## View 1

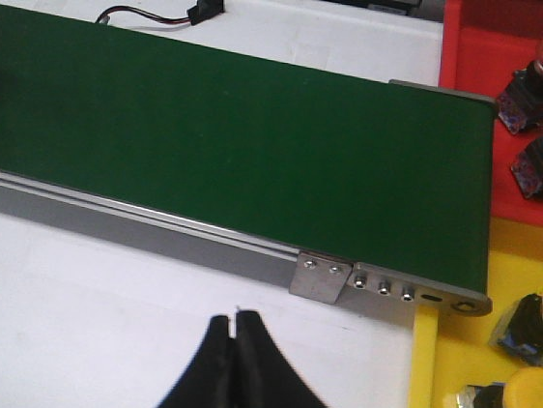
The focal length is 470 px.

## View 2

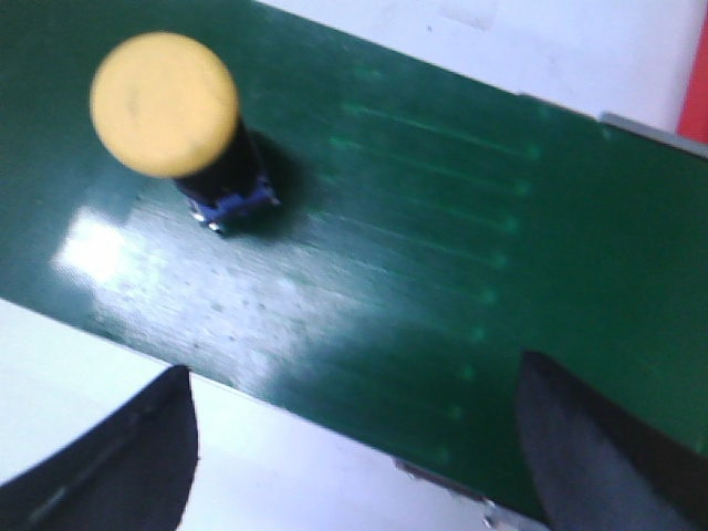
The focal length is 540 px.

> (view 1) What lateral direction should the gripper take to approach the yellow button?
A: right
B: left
A
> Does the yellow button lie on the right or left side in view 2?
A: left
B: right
A
